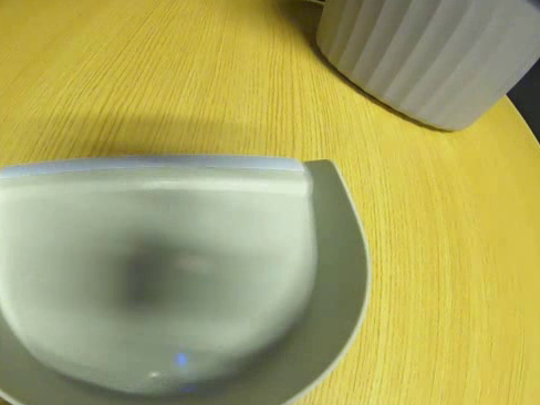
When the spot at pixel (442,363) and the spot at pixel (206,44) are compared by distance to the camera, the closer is the spot at pixel (442,363).
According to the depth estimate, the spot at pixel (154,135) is 24.5 cm from the camera.
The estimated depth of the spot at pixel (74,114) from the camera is 24.4 cm.
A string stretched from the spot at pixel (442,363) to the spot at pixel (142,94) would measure 32.8 cm.
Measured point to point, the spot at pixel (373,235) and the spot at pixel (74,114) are 24.7 cm apart.
